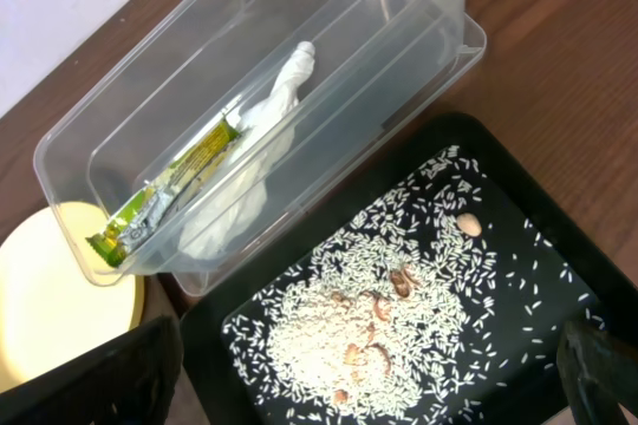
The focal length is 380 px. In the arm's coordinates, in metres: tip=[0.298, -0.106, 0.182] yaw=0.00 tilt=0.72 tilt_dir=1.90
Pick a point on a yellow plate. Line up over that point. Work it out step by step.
Yellow plate: pixel (57, 314)
Going straight down, the gripper lands at: (437, 322)
Gap right in the picture ≈ -0.351 m
Gap up in the picture ≈ -0.001 m
Picture right, in the arm's axes = (cos(yaw), sin(yaw)) = (cos(0.00), sin(0.00)) = (1.000, 0.000)
Picture up, in the arm's axes = (-sin(yaw), cos(yaw)) = (0.000, 1.000)
Move = gap right · picture right + gap up · picture up = -0.351 · (1.000, 0.000) + (-0.001) · (0.000, 1.000) = (-0.351, -0.001) m
Target = tip + move = (0.298, -0.106) + (-0.351, -0.001) = (-0.053, -0.107) m
Length of the move = √((-0.351)² + (-0.001)²) = 0.351 m
Lined up already (within 0.02 m)? 0.351 ≥ 0.02, so no
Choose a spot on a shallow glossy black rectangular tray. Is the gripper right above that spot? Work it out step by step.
Shallow glossy black rectangular tray: pixel (525, 403)
Going straight down, the gripper lands at: (437, 322)
Gap right in the picture ≈ 0.054 m
Gap up in the picture ≈ -0.049 m
Picture right, in the arm's axes = (cos(yaw), sin(yaw)) = (cos(0.00), sin(0.00)) = (1.000, 0.000)
Picture up, in the arm's axes = (-sin(yaw), cos(yaw)) = (0.000, 1.000)
Move = gap right · picture right + gap up · picture up = 0.054 · (1.000, 0.000) + (-0.049) · (0.000, 1.000) = (0.054, -0.049) m
Target = tip + move = (0.298, -0.106) + (0.054, -0.049) = (0.352, -0.155) m
Length of the move = √(0.054² + (-0.049)²) = 0.073 m
Lined up (within 0.02 m)? 0.073 ≥ 0.02, so no
